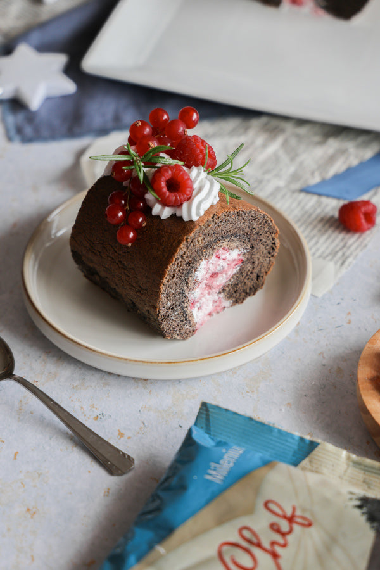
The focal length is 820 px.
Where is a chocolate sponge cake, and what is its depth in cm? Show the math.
Pixel: (177, 259)
Edges: (72, 253), (272, 265)
Span in the image = √((272 - 72)² + (265 - 253)²) = 200 px
Real span ≈ 11.2 cm
Distance from the camera = focal length · real span / span in the image = 820 · 11.2 / 200 = 45.9 cm
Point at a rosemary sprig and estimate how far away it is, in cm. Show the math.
Pixel: (158, 161)
Edges: (90, 156), (248, 183)
Span in the image = √((248 - 90)² + (183 - 156)²) = 160 px
Real span ≈ 8.6 cm
Distance from the camera = focal length · real span / span in the image = 820 · 8.6 / 160 = 44.1 cm
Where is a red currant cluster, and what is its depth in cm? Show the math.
Pixel: (163, 175)
Edges: (117, 239), (194, 109)
Span in the image = √((194 - 117)² + (239 - 109)²) = 151 px
Real span ≈ 8.1 cm
Distance from the camera = focal length · real span / span in the image = 820 · 8.1 / 151 = 44.0 cm
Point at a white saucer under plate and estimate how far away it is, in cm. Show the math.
Pixel: (131, 336)
Edges: (25, 298), (301, 316)
Span in the image = √((301 - 25)² + (316 - 298)²) = 277 px
Real span ≈ 16.0 cm
Distance from the camera = focal length · real span / span in the image = 820 · 16.0 / 277 = 47.4 cm
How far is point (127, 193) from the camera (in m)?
0.45
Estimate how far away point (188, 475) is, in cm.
37.6
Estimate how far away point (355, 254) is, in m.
0.53
